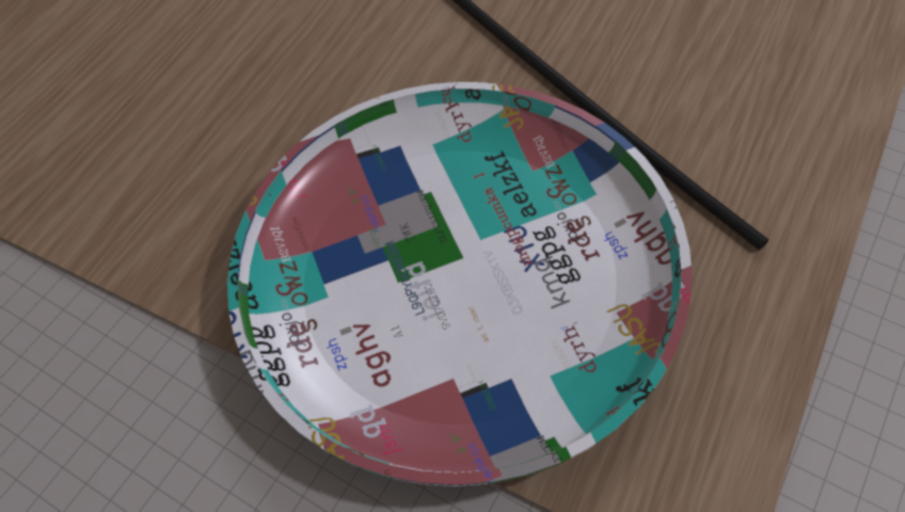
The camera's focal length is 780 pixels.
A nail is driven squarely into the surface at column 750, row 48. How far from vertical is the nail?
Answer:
0 deg.
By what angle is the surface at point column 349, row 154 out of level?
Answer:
26 deg.
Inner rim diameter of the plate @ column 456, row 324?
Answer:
14.0 cm.
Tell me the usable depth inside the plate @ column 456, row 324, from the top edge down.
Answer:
1.3 cm.
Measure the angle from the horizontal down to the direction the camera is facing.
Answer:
59 deg.
